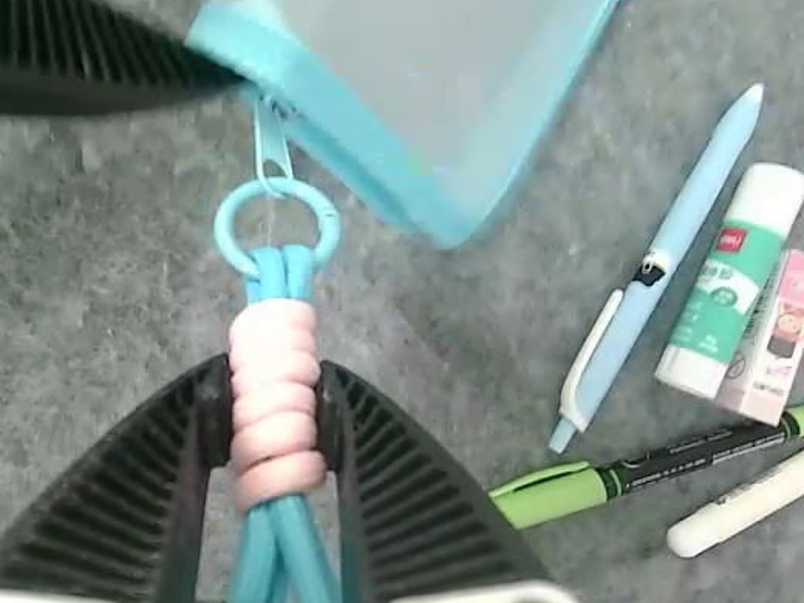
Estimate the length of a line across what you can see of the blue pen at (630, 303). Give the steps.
Real size ≈ 14.8 cm
Edge pixels: (550, 447), (755, 83)
Size in the image = sqrt((755 - 550)^2 + (447 - 83)^2) = 418 px
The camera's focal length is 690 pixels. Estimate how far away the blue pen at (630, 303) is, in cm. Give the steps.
Distance = focal length * real size / size in the image = 690 * 14.8 / 418 = 24.4 cm
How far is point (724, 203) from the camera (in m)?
0.250
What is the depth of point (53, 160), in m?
0.221
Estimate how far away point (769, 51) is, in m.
0.249
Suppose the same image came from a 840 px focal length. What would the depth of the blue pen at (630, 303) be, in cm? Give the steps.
Distance = focal length * real size / size in the image = 840 * 14.8 / 418 = 29.7 cm
